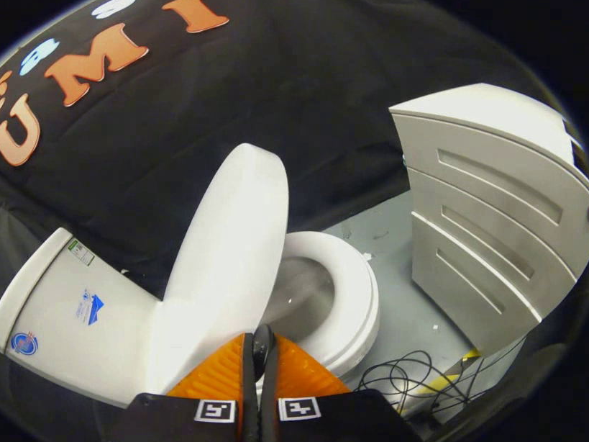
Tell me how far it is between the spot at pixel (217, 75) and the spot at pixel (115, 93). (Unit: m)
Around 0.395 m, point to point.
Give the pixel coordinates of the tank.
(65, 312)
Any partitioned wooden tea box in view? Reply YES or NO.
NO
